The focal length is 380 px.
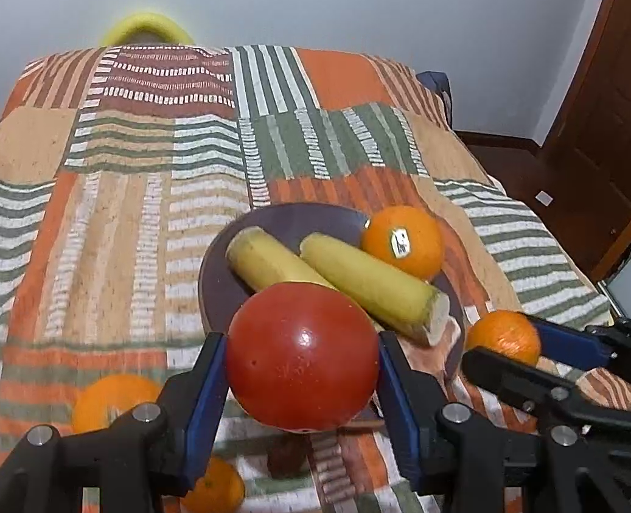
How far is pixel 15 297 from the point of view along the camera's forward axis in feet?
0.650

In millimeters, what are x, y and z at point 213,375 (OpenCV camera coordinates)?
(-27, 32, 94)

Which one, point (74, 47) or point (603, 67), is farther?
point (603, 67)

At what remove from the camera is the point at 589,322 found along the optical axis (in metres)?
0.299

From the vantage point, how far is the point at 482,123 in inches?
69.62

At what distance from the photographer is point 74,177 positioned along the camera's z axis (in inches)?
11.88

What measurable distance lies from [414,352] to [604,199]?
200.5 centimetres

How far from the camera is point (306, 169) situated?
1.263 ft

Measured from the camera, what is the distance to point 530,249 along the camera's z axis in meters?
0.358

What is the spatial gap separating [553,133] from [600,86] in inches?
17.42

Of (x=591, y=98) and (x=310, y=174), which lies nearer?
(x=310, y=174)

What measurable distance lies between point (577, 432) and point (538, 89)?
2.241 metres

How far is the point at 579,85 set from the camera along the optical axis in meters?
1.518

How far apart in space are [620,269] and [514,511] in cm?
130.3

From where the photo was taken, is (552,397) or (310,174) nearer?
(552,397)

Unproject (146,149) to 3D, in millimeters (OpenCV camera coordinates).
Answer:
(-178, -112, 355)

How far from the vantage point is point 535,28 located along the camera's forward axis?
1372mm

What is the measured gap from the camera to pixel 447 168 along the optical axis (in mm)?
457

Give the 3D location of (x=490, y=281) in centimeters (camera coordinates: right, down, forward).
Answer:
(16.1, 2.4, 31.8)

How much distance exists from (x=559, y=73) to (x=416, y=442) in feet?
7.706

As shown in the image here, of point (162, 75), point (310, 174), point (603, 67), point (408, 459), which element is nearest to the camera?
point (408, 459)

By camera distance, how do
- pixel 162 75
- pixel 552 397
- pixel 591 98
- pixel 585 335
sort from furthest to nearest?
pixel 591 98, pixel 162 75, pixel 585 335, pixel 552 397
